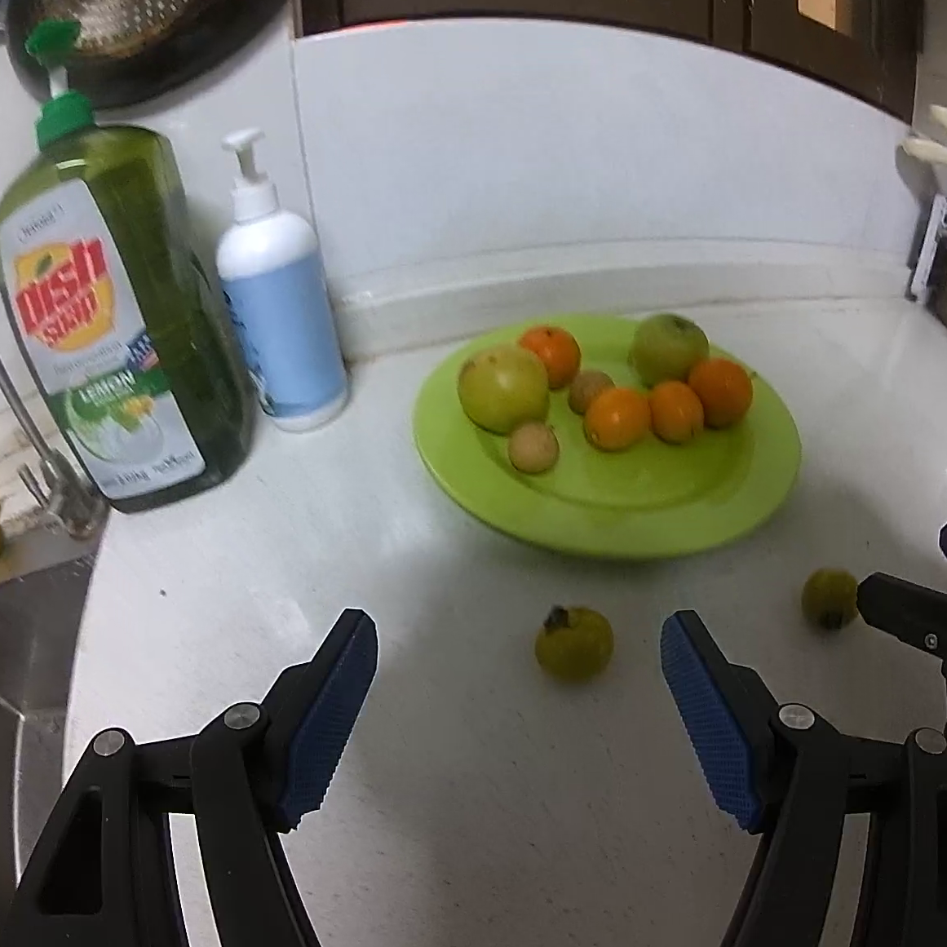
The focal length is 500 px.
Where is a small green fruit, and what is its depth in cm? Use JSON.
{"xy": [575, 643], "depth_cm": 16.7}
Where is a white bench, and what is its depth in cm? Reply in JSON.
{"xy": [442, 789], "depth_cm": 15.1}
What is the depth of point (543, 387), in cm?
26.1
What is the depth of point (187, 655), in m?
0.184
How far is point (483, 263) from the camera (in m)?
0.354
